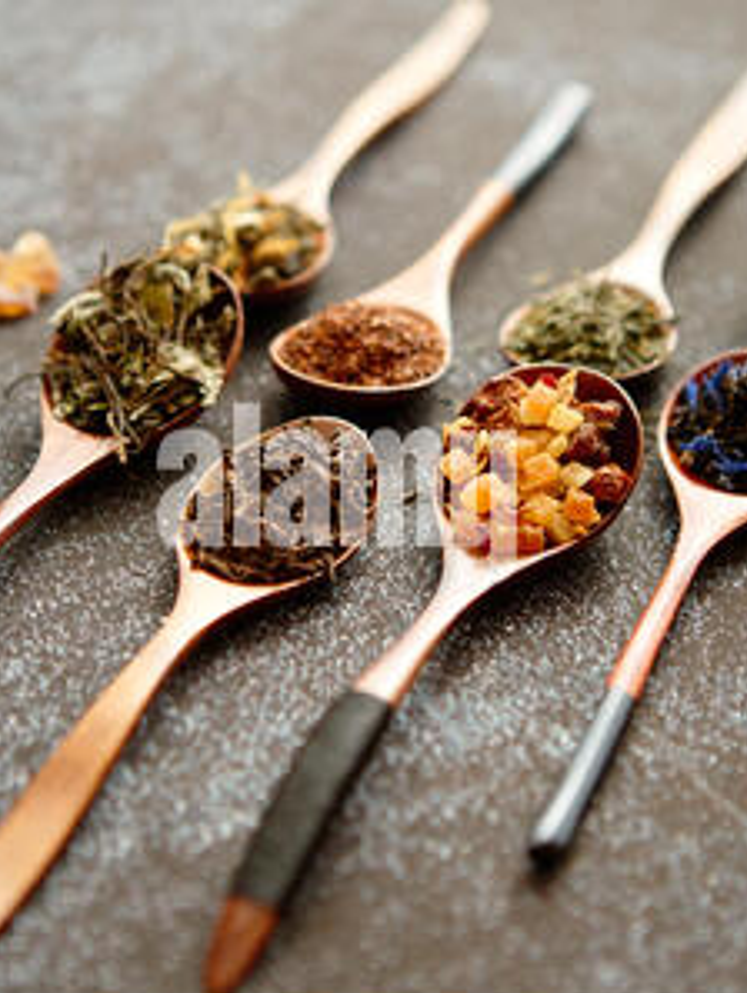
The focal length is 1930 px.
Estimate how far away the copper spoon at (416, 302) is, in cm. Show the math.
Edge pixels: (276, 371), (592, 93)
Physical span across the line of sight ≈ 11.7 cm
Span in the image = √((592 - 276)² + (371 - 93)²) = 421 px
Depth = focal length · physical span / span in the image = 1930 · 11.7 / 421 = 53.6 cm
